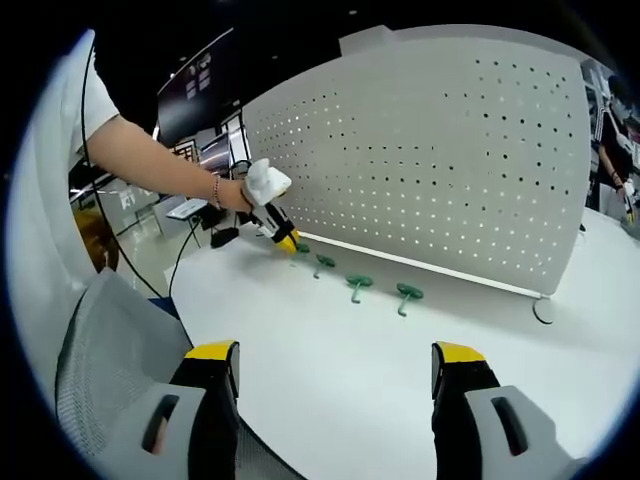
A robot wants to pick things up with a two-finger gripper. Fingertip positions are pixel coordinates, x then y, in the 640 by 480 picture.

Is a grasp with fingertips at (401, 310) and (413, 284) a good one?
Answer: Yes

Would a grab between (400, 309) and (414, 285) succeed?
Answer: Yes

